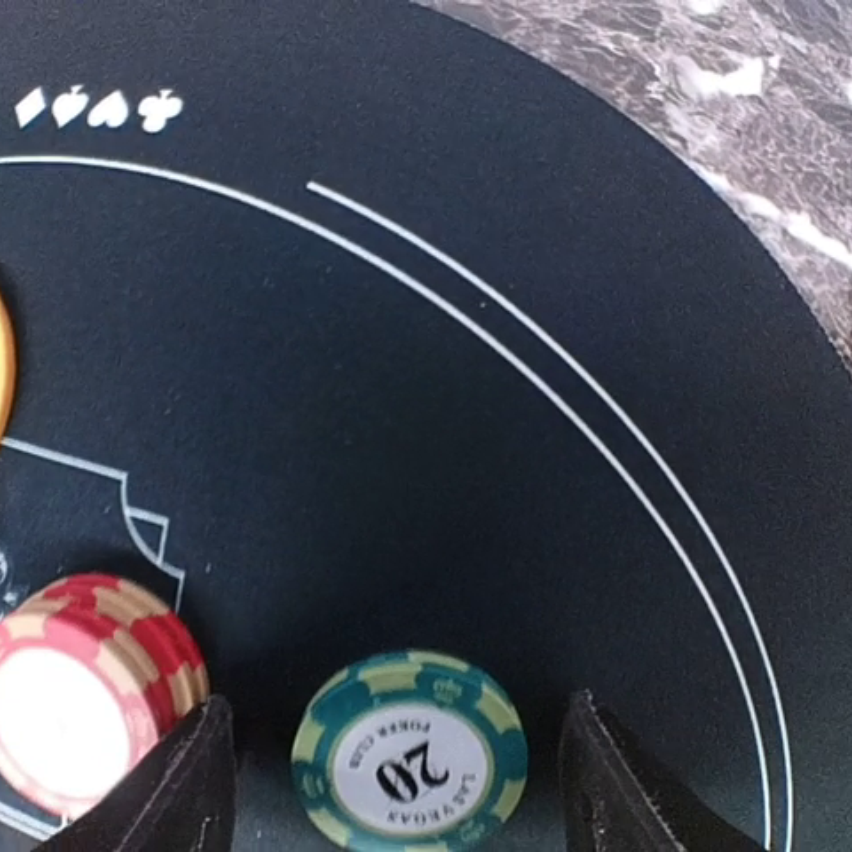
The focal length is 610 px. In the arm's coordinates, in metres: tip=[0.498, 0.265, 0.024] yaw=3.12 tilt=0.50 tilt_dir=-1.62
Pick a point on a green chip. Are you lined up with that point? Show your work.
Green chip: pixel (410, 746)
Where the gripper would land: (399, 735)
Gap right in the picture ≈ 0.002 m
Gap up in the picture ≈ -0.001 m
Picture right, in the arm's axes = (cos(yaw), sin(yaw)) = (cos(3.12), sin(3.12)) = (-1.000, 0.022)
Picture up, in the arm's axes = (-sin(yaw), cos(yaw)) = (-0.022, -1.000)
Move = gap right × picture right + gap up × picture up = 0.002 × (-1.000, 0.022) + (-0.001) × (-0.022, -1.000) = (-0.002, 0.001) m
Goal = tip + move = (0.498, 0.265) + (-0.002, 0.001) = (0.496, 0.266) m
Distance to move = √((-0.002)² + 0.001²) = 0.002 m
Lined up (within 0.02 m)? 0.002 < 0.02, so yes
